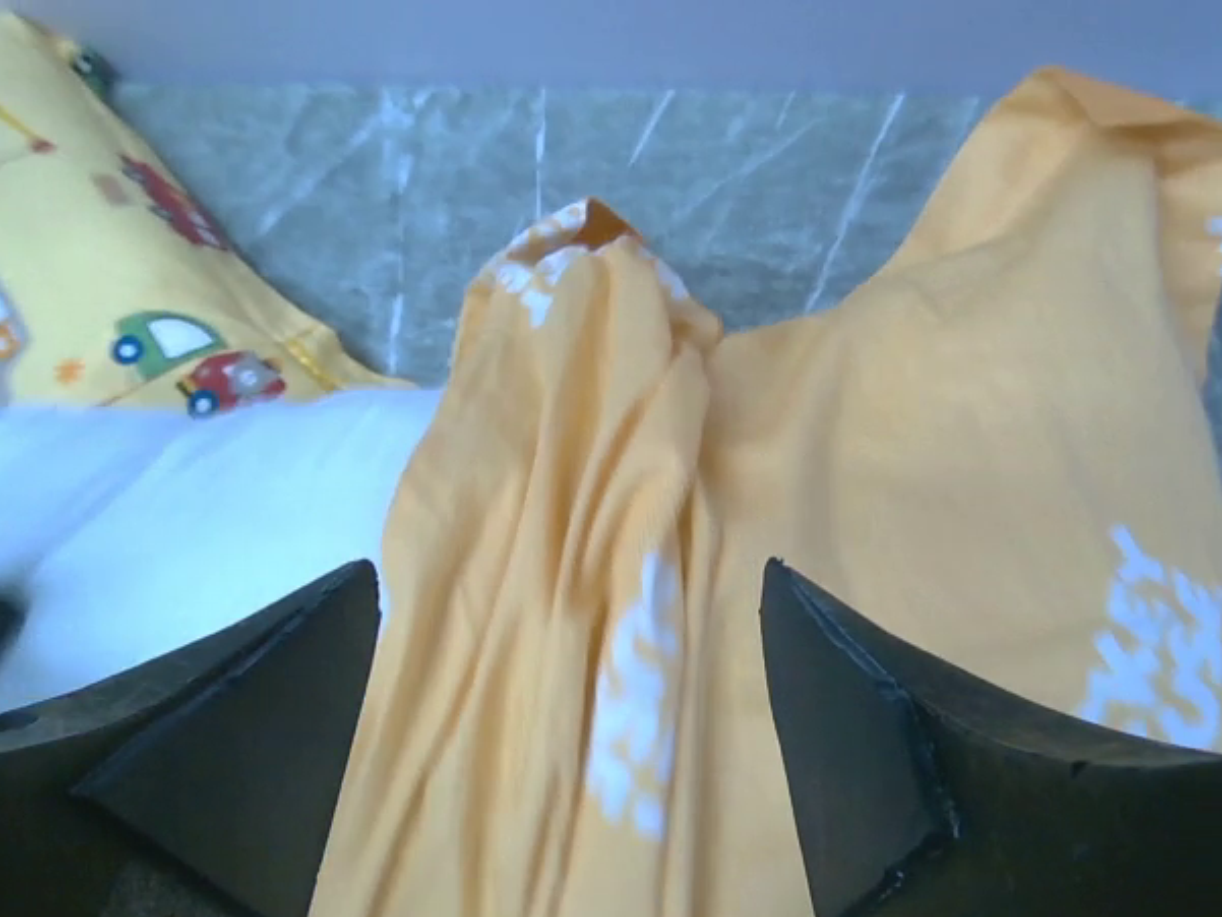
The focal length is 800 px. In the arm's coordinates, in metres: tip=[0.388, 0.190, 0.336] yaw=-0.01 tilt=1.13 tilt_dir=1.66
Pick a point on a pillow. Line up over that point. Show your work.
Pillow: at (173, 511)
Spot straight below the gripper: (650, 627)
Gap right in the picture ≈ -0.175 m
Gap up in the picture ≈ 0.042 m
Picture right, in the arm's axes = (cos(yaw), sin(yaw)) = (cos(-0.01), sin(-0.01)) = (1.000, -0.010)
Picture up, in the arm's axes = (-sin(yaw), cos(yaw)) = (0.010, 1.000)
Move = gap right × picture right + gap up × picture up = -0.175 × (1.000, -0.010) + 0.042 × (0.010, 1.000) = (-0.175, 0.044) m
New position = tip + move = (0.388, 0.190) + (-0.175, 0.044) = (0.213, 0.234) m
Length of the move = √((-0.175)² + 0.044²) = 0.180 m
Lined up before the move (within 0.02 m)? 0.180 ≥ 0.02, so no
